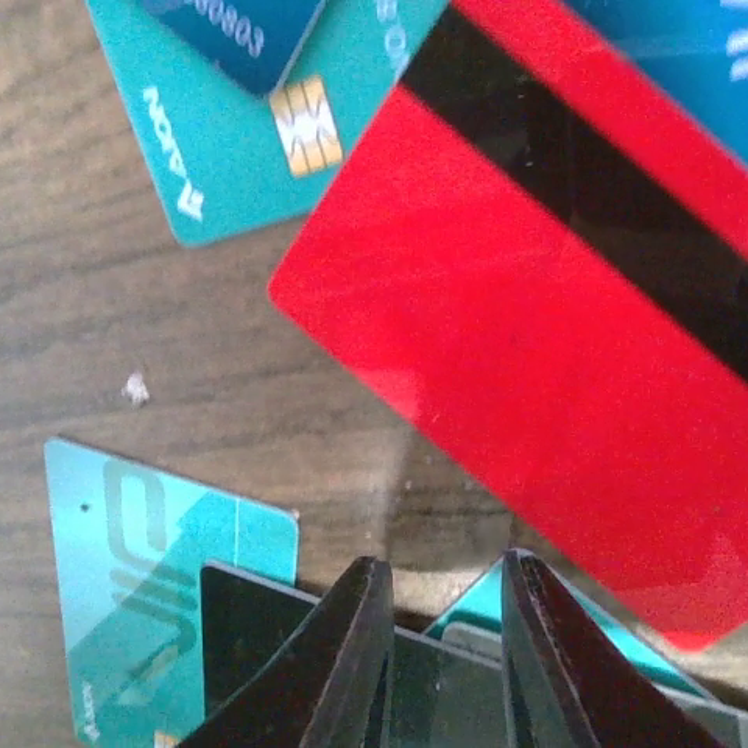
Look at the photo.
- Are the gripper fingertips closer than 10 cm to the dark strip at (x=462, y=74)? (yes/no)
= yes
- whats the distance gripper tips -> the teal card at (x=136, y=529)
(in cm) Leave out the unit.
= 6.4
